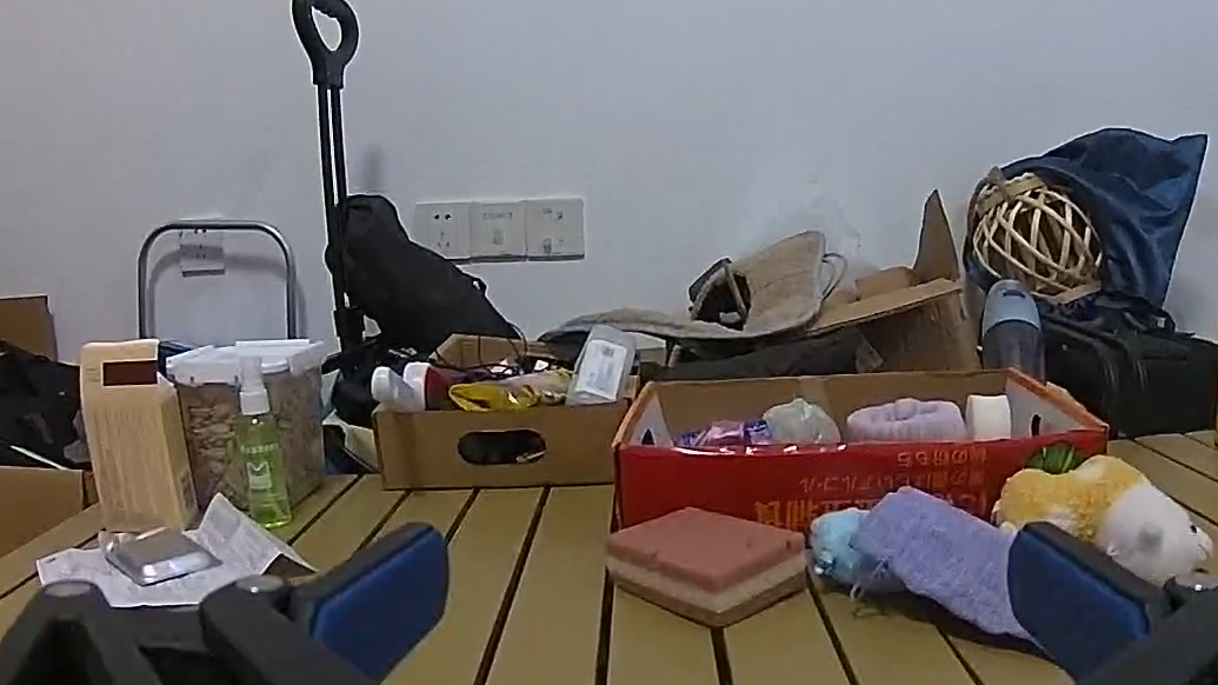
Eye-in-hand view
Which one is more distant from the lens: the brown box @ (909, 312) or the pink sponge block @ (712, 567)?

The brown box, I'd say.

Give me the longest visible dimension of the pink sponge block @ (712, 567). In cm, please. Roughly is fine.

Looks like 11 cm.

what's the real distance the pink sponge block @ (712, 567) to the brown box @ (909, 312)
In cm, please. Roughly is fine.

Estimated: 55 cm.

